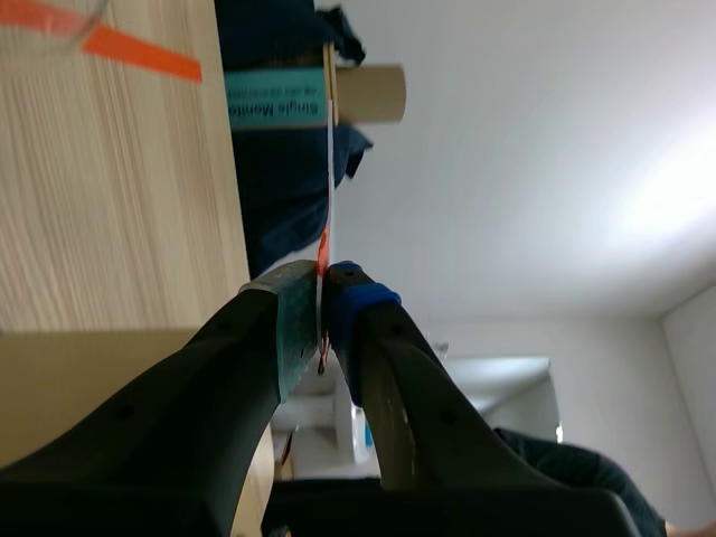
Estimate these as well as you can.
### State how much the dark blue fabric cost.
I can't tell what the fabric cost from a photo.

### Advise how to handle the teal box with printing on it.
grip it gently to avoid crushing it

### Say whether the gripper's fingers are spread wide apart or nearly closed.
nearly closed

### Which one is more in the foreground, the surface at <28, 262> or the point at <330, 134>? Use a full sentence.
Of the surface at <28, 262> and the point at <330, 134>, the lower depth value goes to the surface at <28, 262>.

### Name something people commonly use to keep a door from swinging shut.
a doorstop

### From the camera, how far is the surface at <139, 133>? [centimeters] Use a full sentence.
The depth of the surface at <139, 133> is 30.5 cm.

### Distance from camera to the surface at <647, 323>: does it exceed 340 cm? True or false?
false

